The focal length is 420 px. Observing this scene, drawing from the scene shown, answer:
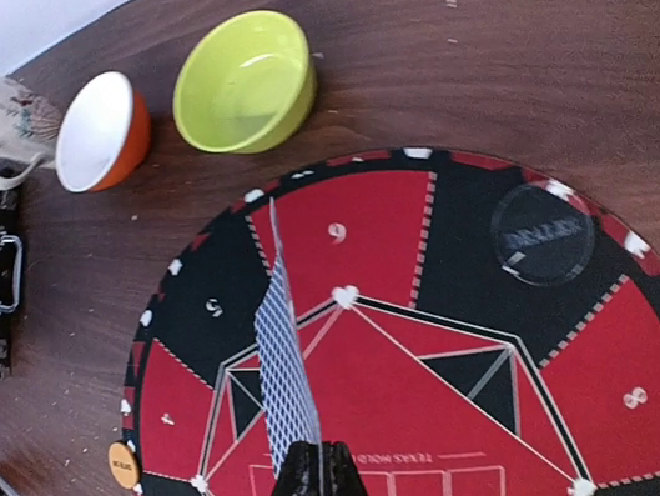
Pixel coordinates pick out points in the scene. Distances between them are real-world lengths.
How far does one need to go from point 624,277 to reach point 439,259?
0.117 metres

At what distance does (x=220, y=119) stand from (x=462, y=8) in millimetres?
207

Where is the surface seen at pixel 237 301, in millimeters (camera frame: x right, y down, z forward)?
(-69, 41, 313)

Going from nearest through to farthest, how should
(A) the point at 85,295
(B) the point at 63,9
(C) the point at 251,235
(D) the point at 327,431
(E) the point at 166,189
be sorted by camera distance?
1. (D) the point at 327,431
2. (C) the point at 251,235
3. (E) the point at 166,189
4. (A) the point at 85,295
5. (B) the point at 63,9

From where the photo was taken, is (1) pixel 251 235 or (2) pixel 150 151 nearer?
(1) pixel 251 235

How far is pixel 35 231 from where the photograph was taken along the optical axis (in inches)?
17.90

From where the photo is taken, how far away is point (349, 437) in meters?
0.266

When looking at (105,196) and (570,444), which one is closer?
(570,444)

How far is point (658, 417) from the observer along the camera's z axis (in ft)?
0.624

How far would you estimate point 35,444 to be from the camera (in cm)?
42.2

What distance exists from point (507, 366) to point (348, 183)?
158mm

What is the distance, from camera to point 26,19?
0.460 metres

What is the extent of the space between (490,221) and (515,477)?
0.162 meters

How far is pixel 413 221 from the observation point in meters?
0.267

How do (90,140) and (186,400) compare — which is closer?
(186,400)

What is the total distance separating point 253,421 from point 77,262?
268mm

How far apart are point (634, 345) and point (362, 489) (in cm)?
21.8

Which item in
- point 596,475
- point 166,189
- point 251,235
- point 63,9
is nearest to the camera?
point 596,475

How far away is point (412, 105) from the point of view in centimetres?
27.8

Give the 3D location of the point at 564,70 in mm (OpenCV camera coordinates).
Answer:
(158, -116, 237)

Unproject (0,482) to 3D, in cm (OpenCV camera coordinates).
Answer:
(-52.7, 39.1, 46.9)

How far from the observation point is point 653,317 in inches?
7.87

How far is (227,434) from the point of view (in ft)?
0.996
